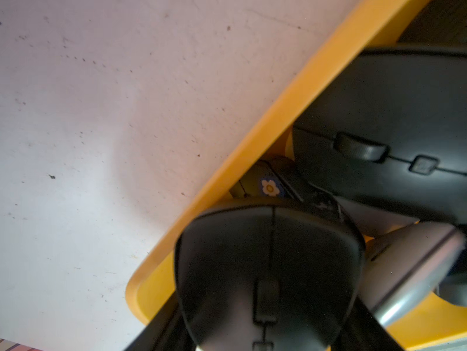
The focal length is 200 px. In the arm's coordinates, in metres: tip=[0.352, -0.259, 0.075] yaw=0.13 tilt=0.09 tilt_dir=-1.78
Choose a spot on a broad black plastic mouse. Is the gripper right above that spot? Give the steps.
Broad black plastic mouse: at (418, 137)
Going straight down, the gripper lands at: (265, 198)
Offset right in the picture: about 0.048 m
Offset up in the picture: about 0.069 m
Picture right, in the arm's axes = (cos(yaw), sin(yaw)) = (cos(0.13), sin(0.13)) = (0.992, 0.130)
Picture up, in the arm's axes = (-sin(yaw), cos(yaw)) = (-0.130, 0.992)
Move = offset right * picture right + offset up * picture up = 0.048 * (0.992, 0.130) + 0.069 * (-0.130, 0.992) = (0.039, 0.075) m
Goal = tip + move = (0.352, -0.259) + (0.039, 0.075) = (0.391, -0.184) m
Distance to move = sqrt(0.039^2 + 0.075^2) = 0.085 m
Lined up (within 0.02 m)? 0.085 >= 0.02, so no
